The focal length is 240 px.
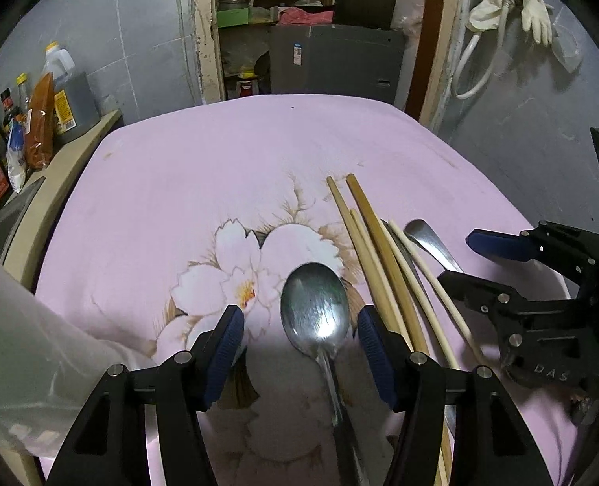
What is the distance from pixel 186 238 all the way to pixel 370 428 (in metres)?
0.15

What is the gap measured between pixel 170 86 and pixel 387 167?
20.15 inches

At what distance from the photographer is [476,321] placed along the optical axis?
117 mm

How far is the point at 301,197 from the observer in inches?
6.84

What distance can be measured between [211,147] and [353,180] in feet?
0.46

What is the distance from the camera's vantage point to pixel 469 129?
2.117ft

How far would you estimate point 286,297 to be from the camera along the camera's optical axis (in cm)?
11.5

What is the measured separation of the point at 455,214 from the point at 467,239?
27mm

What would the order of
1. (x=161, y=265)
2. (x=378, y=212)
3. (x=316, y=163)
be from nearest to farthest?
(x=161, y=265) → (x=378, y=212) → (x=316, y=163)

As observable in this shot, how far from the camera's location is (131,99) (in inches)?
15.02

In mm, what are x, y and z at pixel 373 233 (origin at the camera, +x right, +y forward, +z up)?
(49, 156, 6)

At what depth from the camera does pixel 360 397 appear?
0.09 meters

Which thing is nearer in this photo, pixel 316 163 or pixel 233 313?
pixel 233 313

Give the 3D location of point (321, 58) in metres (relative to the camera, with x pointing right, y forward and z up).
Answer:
(0.086, 0.741, 0.725)

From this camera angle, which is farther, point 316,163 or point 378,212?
point 316,163

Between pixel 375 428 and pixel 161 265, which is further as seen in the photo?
pixel 161 265

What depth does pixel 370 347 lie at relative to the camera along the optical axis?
3.64 inches

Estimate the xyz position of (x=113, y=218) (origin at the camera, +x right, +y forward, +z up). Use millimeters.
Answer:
(-158, 160, 22)

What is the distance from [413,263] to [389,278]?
0.078ft

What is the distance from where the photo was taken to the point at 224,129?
23.6cm

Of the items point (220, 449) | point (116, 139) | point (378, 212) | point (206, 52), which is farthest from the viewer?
point (206, 52)

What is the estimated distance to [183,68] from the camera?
15.21 inches

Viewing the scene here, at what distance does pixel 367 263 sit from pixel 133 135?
0.32 metres
